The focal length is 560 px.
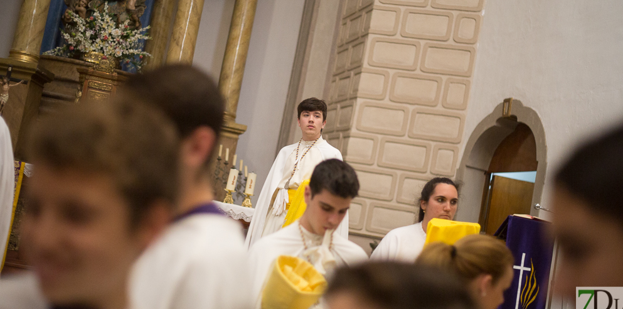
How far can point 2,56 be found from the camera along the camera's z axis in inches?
336

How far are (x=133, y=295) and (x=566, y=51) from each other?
5900 mm

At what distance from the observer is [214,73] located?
356 inches

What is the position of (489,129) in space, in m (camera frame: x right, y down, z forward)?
(2.24, -0.32, 7.03)

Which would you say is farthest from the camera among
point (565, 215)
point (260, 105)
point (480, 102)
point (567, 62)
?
point (260, 105)

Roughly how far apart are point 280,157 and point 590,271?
4289 millimetres

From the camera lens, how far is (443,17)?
754cm

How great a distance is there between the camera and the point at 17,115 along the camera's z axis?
6.84 meters

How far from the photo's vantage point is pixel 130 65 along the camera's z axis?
812cm

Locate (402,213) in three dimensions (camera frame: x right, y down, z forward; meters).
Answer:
(1.20, 0.78, 7.40)

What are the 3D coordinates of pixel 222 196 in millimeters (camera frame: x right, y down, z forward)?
(-1227, 583, 7694)

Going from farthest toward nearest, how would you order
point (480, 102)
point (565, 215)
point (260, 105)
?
point (260, 105), point (480, 102), point (565, 215)

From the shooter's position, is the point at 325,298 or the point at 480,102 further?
the point at 480,102

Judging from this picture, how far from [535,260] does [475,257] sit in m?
2.54

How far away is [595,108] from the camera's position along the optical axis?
17.4ft

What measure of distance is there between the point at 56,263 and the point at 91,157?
0.14 meters

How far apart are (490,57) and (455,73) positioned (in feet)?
1.58

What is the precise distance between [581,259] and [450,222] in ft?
7.89

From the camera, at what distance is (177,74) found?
1.26m

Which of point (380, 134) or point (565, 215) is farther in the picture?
point (380, 134)

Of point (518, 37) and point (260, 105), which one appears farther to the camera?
point (260, 105)

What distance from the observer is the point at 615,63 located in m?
5.16

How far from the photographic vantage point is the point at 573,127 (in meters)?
5.58
